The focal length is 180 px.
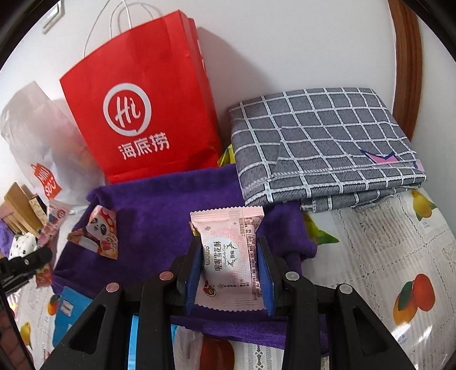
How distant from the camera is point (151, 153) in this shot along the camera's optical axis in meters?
0.267

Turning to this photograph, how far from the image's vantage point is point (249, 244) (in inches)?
4.39

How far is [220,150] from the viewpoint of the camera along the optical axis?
29.4cm

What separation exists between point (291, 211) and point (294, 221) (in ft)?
0.042

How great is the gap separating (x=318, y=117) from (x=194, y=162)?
0.738 feet

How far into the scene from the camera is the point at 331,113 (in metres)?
0.272

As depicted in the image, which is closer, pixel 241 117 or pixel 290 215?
pixel 290 215

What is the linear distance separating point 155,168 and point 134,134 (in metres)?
0.068

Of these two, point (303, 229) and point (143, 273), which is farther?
point (143, 273)

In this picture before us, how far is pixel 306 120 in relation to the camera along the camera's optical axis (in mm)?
276

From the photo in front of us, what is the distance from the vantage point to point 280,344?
0.101 m

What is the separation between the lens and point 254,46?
0.255 meters

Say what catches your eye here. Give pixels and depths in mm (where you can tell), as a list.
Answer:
- folded grey checked cloth (320, 148): 226 mm
- blue box (68, 309)
- panda snack (101, 235): 206 mm
- pale pink pastry packet (230, 257): 107 mm

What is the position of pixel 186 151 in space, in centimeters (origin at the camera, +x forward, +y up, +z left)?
(26.6, 5.1, 6.2)

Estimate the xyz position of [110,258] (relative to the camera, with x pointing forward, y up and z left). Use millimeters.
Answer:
(203, -103, 168)

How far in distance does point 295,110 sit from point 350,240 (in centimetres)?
23.2

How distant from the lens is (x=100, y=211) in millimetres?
219

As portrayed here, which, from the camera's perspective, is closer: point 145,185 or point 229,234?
point 229,234
